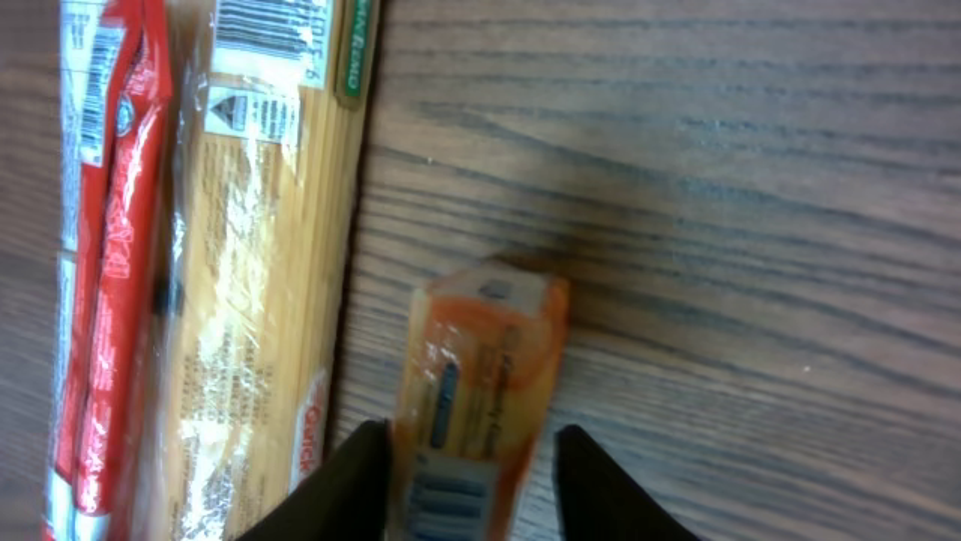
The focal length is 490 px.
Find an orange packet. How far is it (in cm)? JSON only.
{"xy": [488, 313], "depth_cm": 7.9}
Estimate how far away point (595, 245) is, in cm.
12.4
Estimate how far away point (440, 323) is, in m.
0.079
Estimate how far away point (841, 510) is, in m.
0.116
